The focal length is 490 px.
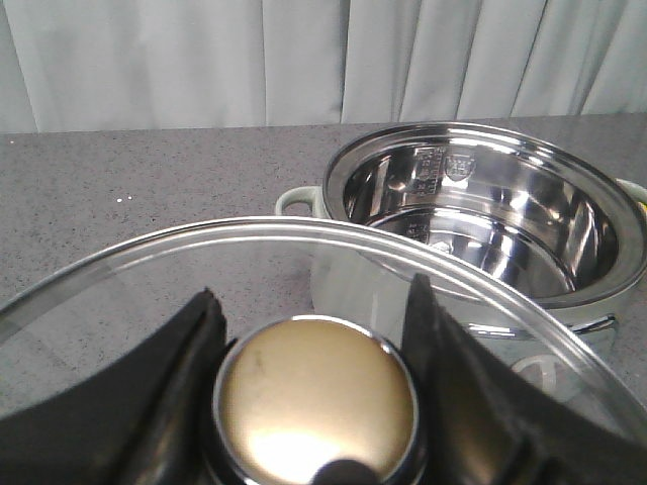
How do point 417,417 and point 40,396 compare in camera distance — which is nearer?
point 417,417

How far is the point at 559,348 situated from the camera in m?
0.17

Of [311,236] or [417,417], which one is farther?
[311,236]

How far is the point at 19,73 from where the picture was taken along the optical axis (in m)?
0.64

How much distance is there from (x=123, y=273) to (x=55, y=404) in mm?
106

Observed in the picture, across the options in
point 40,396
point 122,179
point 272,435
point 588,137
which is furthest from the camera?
point 588,137

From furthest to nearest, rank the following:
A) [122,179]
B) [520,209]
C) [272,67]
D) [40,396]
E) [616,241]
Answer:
[272,67]
[122,179]
[520,209]
[616,241]
[40,396]

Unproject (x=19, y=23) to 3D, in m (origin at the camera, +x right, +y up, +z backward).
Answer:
(-0.368, 0.237, -0.603)

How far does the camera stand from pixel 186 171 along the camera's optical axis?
25.22 inches

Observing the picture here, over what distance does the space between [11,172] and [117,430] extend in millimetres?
663

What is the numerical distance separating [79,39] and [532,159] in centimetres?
55.6

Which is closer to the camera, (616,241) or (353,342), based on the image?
(353,342)

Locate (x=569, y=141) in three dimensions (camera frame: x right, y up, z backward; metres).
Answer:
(0.368, 0.117, -0.749)

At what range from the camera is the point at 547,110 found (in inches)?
32.46

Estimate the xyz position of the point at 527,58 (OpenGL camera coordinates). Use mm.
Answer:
(306, 245, -755)

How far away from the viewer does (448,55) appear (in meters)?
0.73

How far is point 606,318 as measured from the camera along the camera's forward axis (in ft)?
0.98

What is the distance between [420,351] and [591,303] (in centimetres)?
22.3

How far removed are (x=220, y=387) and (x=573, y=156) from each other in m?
0.41

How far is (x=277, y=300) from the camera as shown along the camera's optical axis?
1.451ft

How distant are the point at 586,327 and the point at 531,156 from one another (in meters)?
0.19

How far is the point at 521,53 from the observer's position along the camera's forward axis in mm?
748

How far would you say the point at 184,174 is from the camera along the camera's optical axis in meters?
0.63
